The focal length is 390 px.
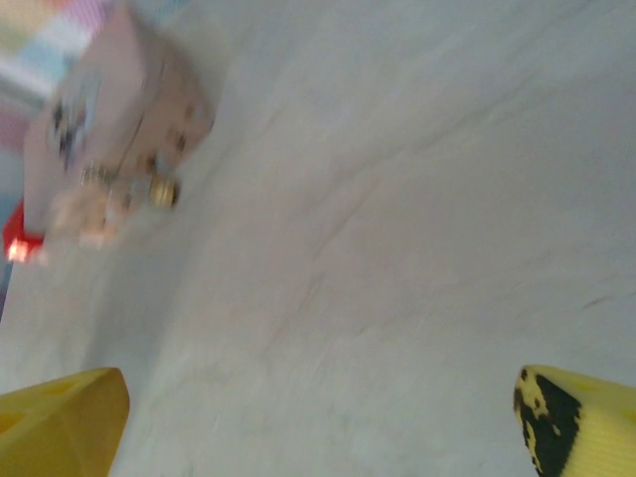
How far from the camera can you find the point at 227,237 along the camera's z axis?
379 mm

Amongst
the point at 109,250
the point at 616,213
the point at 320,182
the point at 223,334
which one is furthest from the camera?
the point at 109,250

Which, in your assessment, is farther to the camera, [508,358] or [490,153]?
[490,153]

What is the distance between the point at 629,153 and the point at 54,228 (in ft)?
1.75

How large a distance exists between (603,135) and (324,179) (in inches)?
7.48

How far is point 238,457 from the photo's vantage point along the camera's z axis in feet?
1.02

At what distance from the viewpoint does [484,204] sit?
0.25m

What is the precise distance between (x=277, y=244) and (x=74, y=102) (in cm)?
32.1

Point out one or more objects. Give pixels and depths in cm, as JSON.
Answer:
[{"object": "padlock", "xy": [163, 192], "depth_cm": 42.9}, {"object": "pink box", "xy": [108, 129], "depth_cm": 38.7}]

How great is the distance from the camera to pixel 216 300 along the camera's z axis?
0.37 meters

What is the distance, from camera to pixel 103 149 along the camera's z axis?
39.7 centimetres

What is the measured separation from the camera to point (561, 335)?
0.21 m

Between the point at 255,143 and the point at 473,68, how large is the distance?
0.676 ft

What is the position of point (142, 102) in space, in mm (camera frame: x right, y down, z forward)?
(-165, -133, 375)

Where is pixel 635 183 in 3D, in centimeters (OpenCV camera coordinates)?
(17.3, -3.0, 20.8)

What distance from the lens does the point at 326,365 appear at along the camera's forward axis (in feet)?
0.94

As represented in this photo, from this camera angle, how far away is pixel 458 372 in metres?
0.23

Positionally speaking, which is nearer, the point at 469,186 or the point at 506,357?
the point at 506,357
